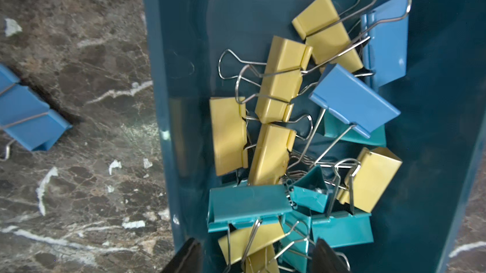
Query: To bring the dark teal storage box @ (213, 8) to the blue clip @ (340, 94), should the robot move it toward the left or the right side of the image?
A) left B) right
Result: B
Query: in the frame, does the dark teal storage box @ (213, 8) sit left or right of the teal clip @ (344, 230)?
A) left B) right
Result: A
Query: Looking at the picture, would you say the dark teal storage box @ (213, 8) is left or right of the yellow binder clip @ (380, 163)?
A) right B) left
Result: B
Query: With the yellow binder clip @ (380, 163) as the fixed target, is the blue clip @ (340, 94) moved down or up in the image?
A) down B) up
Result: A
